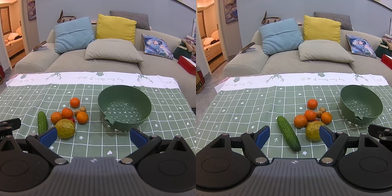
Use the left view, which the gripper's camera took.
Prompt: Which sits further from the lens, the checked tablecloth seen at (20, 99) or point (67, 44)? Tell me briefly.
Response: The more distant is point (67, 44).

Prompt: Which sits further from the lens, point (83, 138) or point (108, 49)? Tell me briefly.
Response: It's point (108, 49).

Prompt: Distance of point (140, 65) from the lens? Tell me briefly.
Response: That's 32.7 inches.

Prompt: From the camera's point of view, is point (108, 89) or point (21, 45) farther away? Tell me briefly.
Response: I'd go with point (21, 45).

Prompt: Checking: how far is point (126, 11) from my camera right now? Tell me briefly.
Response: Depth: 43.1 inches.

